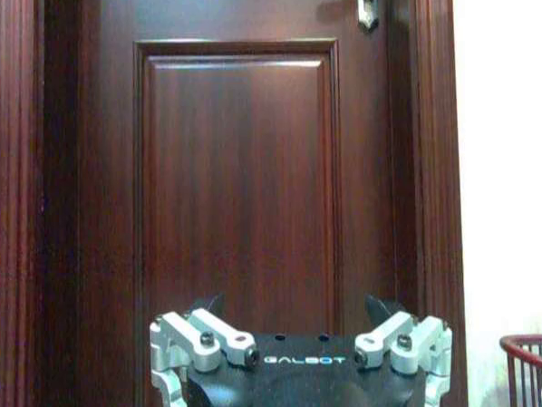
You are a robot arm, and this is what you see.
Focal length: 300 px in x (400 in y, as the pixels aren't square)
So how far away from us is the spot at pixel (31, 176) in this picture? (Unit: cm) 52.1 cm from the camera.
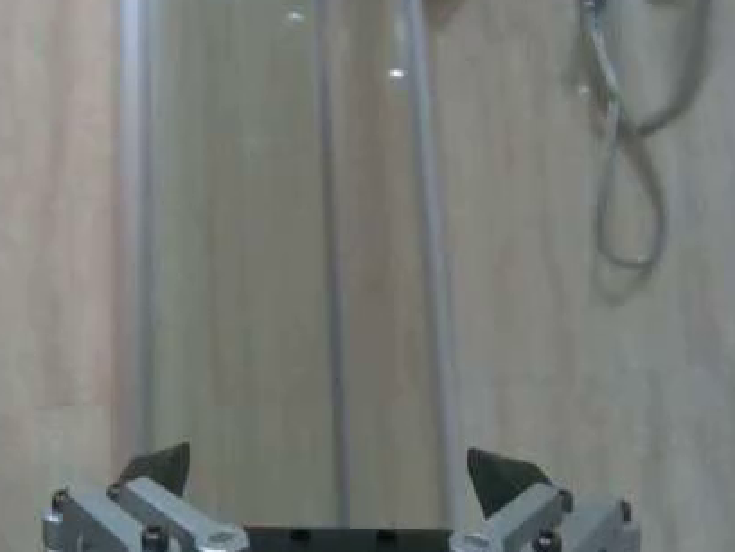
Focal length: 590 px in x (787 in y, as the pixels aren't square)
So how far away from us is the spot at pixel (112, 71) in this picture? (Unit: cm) 82.3 cm from the camera.
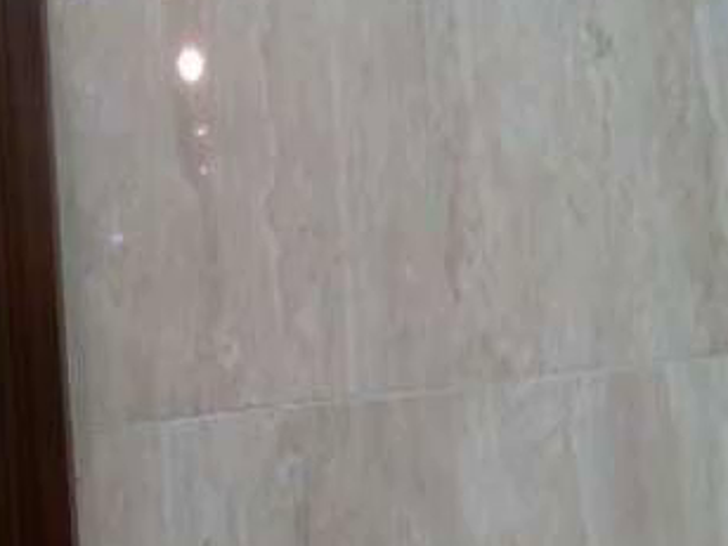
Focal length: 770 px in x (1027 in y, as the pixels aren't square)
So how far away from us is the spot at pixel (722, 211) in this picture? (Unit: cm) 53.9 cm from the camera.
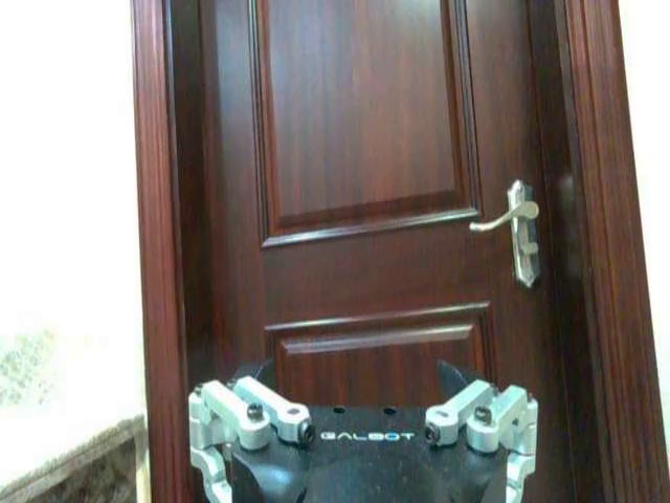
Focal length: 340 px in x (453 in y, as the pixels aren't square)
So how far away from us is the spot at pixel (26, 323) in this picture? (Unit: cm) 74.6 cm from the camera.
